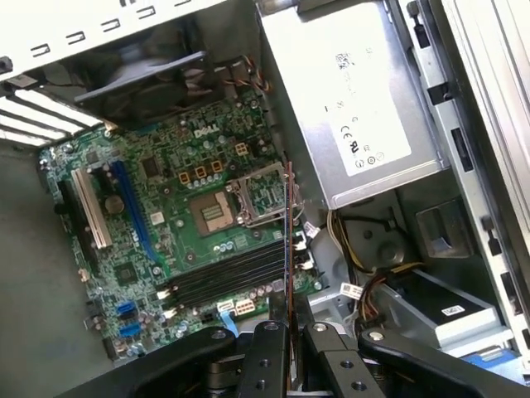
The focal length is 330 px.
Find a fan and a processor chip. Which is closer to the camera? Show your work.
Fan: pixel (144, 78), depth ≈ 20.7 cm
Processor chip: pixel (210, 209), depth ≈ 34.8 cm
Comparison: 20.7 < 34.8
Answer: fan
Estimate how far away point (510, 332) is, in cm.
19.8
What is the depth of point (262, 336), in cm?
10.8
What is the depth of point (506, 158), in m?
0.185
